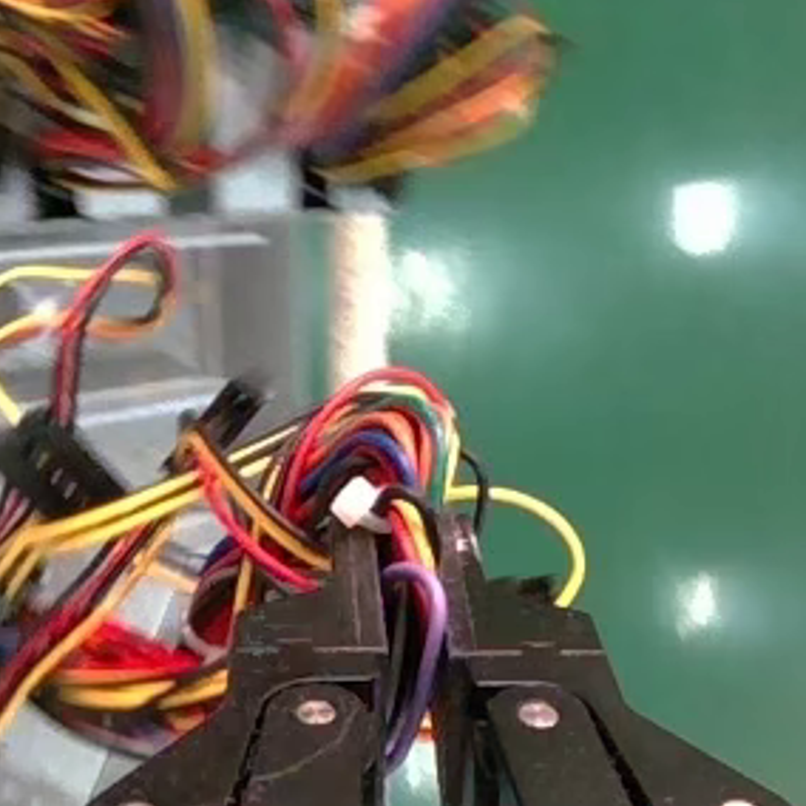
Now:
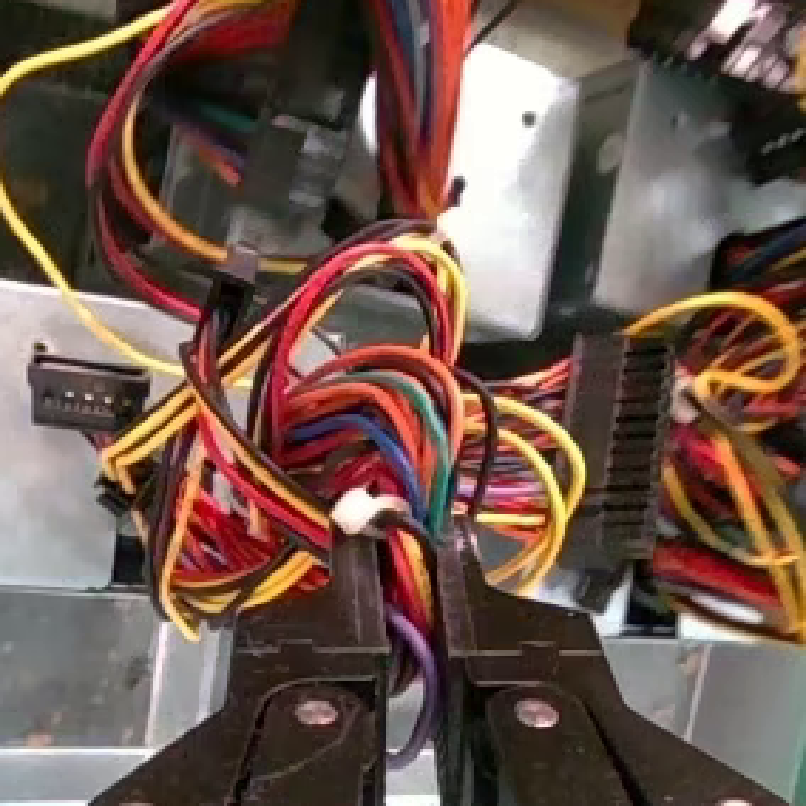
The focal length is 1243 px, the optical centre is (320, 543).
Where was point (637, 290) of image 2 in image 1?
out of view
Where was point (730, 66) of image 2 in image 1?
out of view
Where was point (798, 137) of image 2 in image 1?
out of view
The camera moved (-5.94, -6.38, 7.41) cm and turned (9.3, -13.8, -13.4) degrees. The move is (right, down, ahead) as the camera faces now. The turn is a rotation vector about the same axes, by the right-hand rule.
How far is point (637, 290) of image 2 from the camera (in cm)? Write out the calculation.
Match in image 1: out of view, so can't triangulate
Depth ≈ 30.3 cm
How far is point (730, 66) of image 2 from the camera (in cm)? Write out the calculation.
Match in image 1: out of view, so can't triangulate
Depth ≈ 28.3 cm
